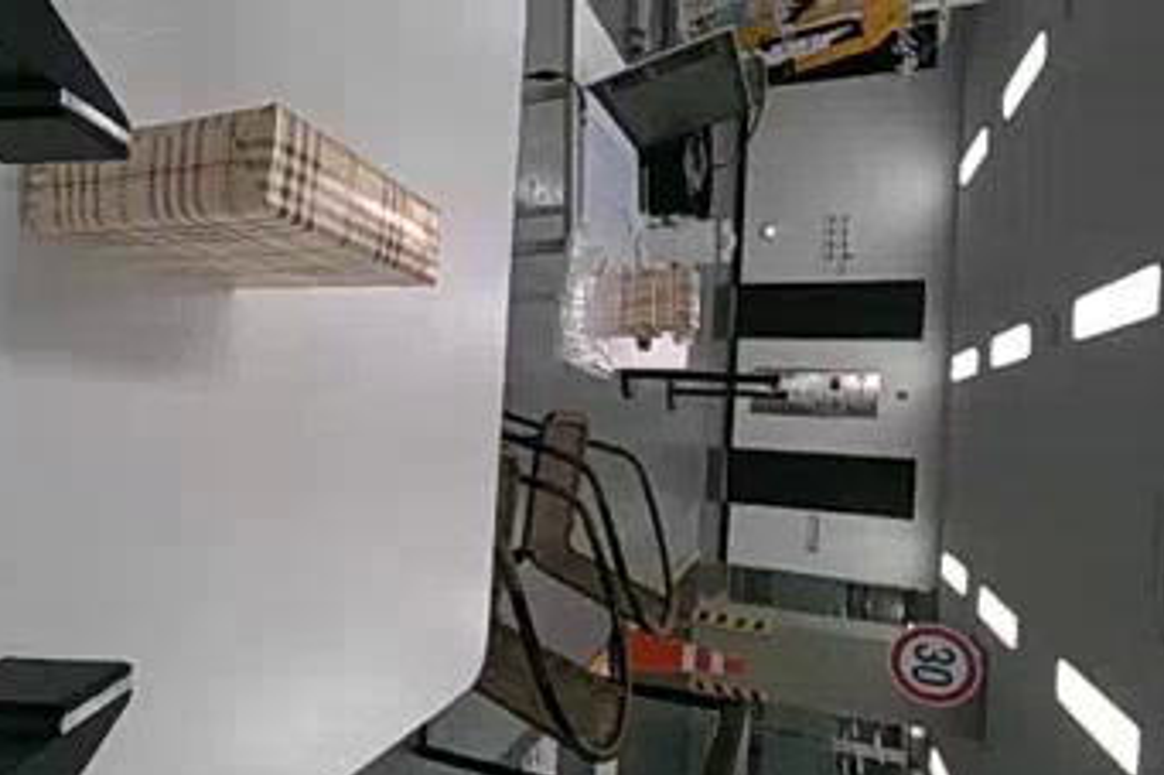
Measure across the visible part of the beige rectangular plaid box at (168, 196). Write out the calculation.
True size ≈ 13.3 cm
Edges: (22, 196), (418, 196)
Size in the image = 418 − 22 = 396 px
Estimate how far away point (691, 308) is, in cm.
130.9
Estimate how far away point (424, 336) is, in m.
0.519
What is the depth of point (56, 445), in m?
0.264
